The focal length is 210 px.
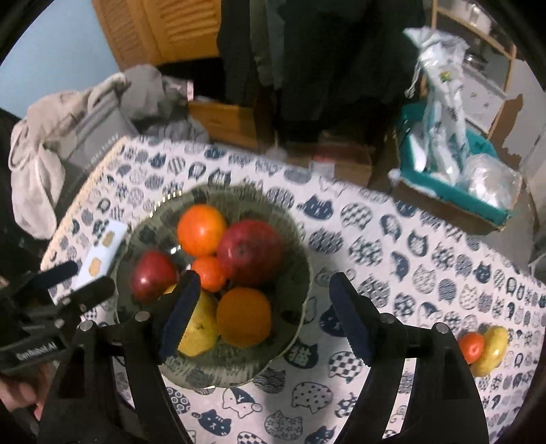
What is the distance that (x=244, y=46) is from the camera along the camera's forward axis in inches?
14.43

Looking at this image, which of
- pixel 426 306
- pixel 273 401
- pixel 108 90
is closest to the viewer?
pixel 273 401

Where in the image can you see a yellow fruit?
(491, 348)

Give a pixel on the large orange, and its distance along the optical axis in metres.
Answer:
(243, 316), 0.174 metres

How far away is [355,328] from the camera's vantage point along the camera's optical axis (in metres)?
0.08

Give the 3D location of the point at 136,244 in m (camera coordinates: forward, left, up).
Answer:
(0.253, 0.177, -0.033)

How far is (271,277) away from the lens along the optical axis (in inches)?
8.39

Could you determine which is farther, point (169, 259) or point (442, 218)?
point (442, 218)

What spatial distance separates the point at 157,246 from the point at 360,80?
0.54 metres

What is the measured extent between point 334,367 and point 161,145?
457 millimetres

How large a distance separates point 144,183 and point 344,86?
498 mm

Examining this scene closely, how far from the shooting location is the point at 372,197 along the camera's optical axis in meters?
0.25

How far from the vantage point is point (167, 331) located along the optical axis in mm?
70

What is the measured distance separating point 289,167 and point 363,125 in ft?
1.24

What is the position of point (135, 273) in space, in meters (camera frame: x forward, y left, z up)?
(0.205, 0.147, -0.060)

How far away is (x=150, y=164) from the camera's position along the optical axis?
36.0 centimetres

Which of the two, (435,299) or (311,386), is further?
(435,299)

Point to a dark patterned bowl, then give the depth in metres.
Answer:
[297,252], 0.211 metres

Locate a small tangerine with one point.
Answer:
(471, 347)

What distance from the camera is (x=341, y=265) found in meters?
0.22

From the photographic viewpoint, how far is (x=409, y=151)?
330 mm
